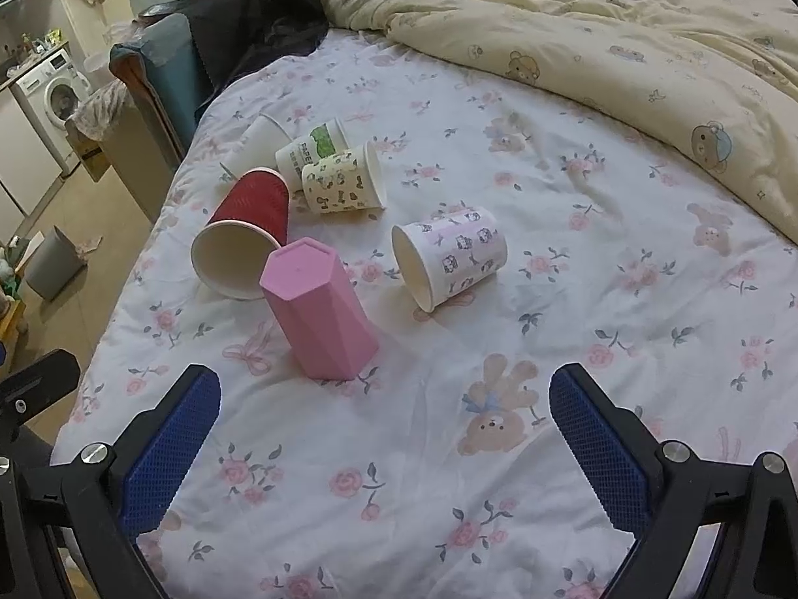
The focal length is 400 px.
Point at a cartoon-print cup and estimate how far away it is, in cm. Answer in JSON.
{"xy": [441, 257], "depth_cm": 28.0}
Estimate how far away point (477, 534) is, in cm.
18.7
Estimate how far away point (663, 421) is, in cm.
20.5
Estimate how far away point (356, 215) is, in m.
0.416
